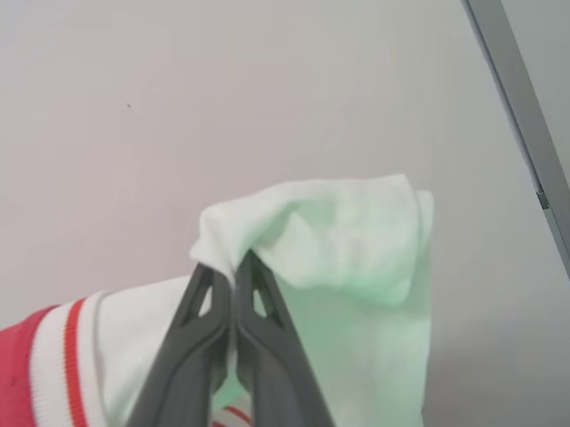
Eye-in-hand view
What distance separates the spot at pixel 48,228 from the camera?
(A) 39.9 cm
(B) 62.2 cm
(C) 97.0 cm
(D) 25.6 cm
A

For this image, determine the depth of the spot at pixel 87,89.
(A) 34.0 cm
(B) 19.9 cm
A

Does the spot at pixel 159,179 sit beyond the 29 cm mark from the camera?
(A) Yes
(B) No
A

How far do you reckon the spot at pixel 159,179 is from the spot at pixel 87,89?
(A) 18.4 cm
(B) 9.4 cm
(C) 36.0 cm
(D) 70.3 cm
B

